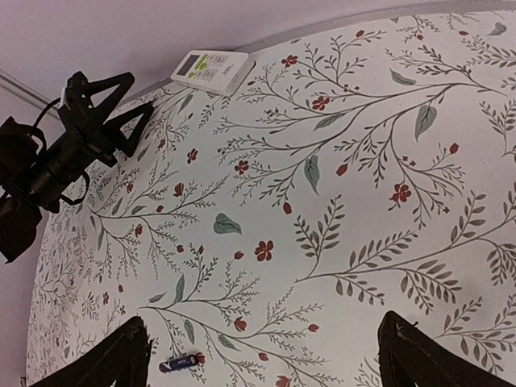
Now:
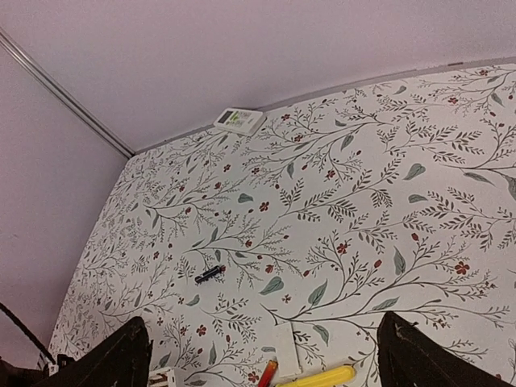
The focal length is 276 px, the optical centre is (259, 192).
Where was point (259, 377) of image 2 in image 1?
out of view
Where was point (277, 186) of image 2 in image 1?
[288, 208]
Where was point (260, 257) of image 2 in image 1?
[263, 357]
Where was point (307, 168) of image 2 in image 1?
[348, 174]
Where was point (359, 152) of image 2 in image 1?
[454, 149]
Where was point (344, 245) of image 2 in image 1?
hidden
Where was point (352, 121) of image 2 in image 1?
[426, 76]
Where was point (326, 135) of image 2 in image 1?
[378, 100]
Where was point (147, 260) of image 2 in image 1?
[96, 303]
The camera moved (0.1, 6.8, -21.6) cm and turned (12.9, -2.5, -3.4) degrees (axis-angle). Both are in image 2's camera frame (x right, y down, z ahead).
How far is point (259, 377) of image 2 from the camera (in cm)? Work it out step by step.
In image 1: out of view, so can't triangulate
Estimated depth: about 26.1 cm
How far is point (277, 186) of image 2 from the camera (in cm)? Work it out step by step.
In image 1: (288, 208)
Lens distortion: small
Without the rotation = (288, 208) rotated by (-12.9, 2.5, 3.4) degrees = (299, 275)
Disparity in y = 275 - 186 = 89 px
Pixels from centre = 275 - 192 = 83 px
Depth = (focal length * move down - pixels from centre * move ahead) / disparity = (276 * 6.8 - 83 * (-21.6)) / 89 = (1876.8 - (-1792.8)) / 89 = 3669.6 / 89 = 41.2 cm
